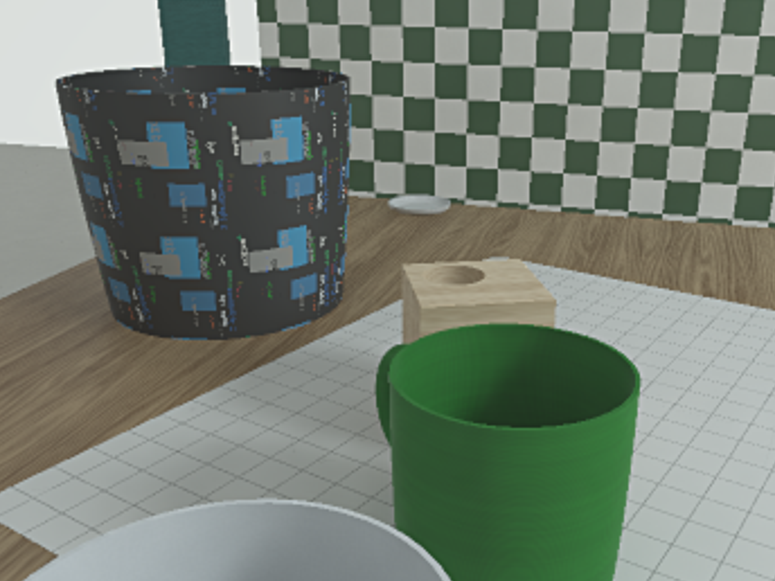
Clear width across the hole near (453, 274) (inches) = 1.2 in
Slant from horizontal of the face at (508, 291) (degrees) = 1 degree
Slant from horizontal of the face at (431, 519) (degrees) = 89 degrees
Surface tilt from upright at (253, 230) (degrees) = 4 degrees
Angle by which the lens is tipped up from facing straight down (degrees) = 71 degrees
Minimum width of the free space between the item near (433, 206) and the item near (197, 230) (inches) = 6.5 in
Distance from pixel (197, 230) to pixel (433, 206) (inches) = 14.7 in
